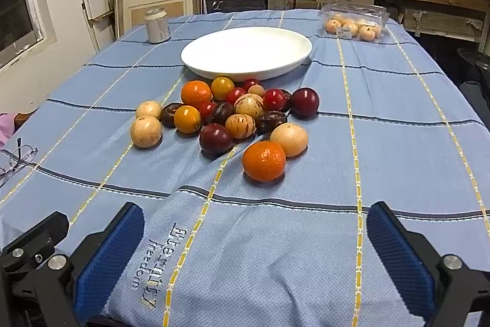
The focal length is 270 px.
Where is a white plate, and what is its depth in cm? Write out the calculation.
Location: (259, 52)
Endpoints: (181, 56), (310, 51)
Size in pixels = √((310 − 181)² + (56 − 51)²) = 129 px
Physical size ≈ 25.6 cm
Depth = focal length × physical size ÷ size in pixels = 270 × 25.6 ÷ 129 = 53.6 cm
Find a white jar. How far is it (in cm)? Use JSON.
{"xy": [156, 16], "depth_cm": 65.4}
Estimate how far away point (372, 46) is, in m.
0.585
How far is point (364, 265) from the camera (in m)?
0.202
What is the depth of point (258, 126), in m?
0.348
